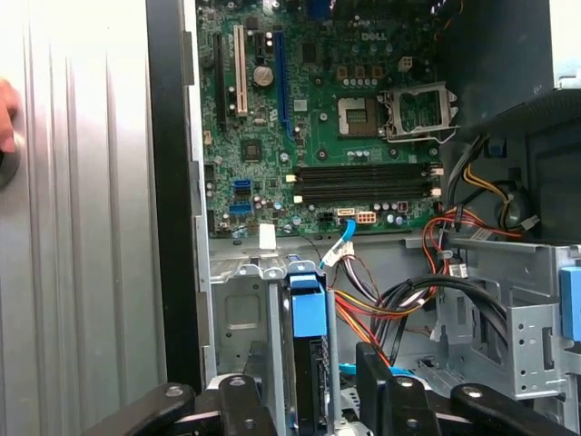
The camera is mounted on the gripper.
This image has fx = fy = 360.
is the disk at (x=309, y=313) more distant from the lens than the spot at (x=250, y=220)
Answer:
no
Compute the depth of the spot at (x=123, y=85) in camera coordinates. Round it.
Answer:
37 centimetres
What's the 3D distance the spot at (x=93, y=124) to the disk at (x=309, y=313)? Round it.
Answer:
30 centimetres
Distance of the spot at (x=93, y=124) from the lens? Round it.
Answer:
37 centimetres
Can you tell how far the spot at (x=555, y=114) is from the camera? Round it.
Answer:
30 centimetres
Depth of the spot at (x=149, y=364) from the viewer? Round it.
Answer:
37 centimetres
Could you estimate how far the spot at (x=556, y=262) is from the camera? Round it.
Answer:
24 centimetres
